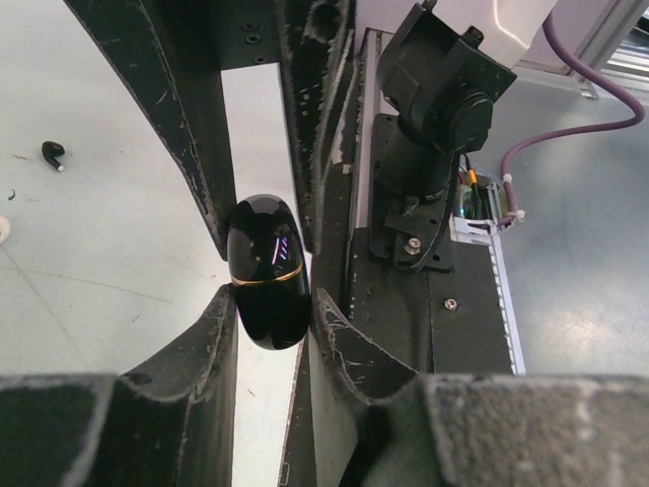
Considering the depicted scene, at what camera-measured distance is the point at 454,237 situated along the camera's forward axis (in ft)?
1.281

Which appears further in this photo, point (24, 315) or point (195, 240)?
point (195, 240)

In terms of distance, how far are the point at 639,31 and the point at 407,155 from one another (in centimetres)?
68.7

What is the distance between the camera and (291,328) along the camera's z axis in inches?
5.05

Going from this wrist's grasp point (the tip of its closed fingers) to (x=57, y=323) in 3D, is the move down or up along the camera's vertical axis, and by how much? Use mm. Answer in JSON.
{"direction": "down", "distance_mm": 35}

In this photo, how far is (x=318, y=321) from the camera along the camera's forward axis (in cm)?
11.2

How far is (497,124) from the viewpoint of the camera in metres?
0.524

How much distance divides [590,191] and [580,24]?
10.46 inches

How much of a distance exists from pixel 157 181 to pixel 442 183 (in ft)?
0.816

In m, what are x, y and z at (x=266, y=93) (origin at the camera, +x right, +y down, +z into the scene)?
(-0.066, -0.168, 0.485)

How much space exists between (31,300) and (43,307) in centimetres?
1.0

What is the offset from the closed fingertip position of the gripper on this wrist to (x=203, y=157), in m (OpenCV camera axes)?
(-0.022, -0.045, -0.016)

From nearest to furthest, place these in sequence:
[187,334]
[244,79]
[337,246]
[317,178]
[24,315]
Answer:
[187,334] < [317,178] < [24,315] < [337,246] < [244,79]

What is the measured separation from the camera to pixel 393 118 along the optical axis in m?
0.473

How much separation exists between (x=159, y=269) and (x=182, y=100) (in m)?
0.221

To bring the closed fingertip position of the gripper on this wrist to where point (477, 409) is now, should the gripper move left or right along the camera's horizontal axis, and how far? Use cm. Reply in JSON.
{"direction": "right", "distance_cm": 2.8}

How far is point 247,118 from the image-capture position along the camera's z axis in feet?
1.485

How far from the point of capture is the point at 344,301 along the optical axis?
13.34 inches

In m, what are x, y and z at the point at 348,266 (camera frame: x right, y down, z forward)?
(0.018, 0.019, 0.360)

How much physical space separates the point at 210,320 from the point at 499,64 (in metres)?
0.274

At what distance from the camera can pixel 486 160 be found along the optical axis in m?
0.475

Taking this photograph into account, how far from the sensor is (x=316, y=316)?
117 millimetres

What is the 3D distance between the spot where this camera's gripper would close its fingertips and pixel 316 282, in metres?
0.199

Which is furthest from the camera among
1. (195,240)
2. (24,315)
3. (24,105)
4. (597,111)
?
(597,111)

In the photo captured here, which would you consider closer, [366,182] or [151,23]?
[151,23]

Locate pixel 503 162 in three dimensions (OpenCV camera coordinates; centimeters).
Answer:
(18.0, -8.2, 45.9)

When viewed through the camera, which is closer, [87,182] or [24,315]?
[24,315]
